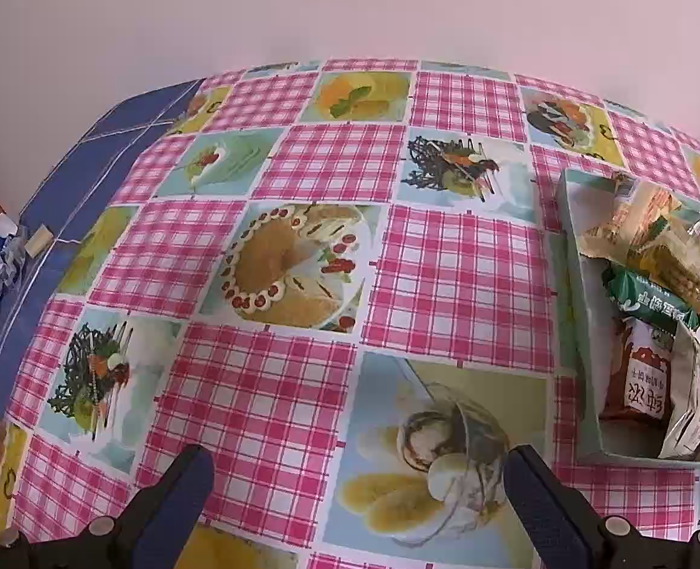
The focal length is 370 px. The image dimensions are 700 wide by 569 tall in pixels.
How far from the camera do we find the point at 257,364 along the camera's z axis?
224 millimetres

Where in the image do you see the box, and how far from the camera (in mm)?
(575, 292), 213 mm

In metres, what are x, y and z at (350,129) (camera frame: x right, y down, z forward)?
(0.000, -0.163, 0.365)

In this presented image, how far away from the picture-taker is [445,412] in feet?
0.637

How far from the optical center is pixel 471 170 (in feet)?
1.012

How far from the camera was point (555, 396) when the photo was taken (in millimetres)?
191

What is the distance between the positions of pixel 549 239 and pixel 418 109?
0.210 meters

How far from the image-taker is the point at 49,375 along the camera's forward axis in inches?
9.25

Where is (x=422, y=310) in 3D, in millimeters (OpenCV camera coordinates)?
(47, 16, 234)

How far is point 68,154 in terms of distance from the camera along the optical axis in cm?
49.4

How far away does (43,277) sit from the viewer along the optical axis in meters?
0.311

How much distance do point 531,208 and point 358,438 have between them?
0.227 meters

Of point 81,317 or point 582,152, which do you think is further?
point 582,152

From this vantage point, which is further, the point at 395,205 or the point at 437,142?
the point at 437,142

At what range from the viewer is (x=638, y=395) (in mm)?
158

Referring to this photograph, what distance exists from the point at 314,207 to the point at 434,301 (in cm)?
12.9

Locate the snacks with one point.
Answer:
(678, 323)

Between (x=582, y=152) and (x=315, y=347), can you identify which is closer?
(x=315, y=347)

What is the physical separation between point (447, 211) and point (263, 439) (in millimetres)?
211
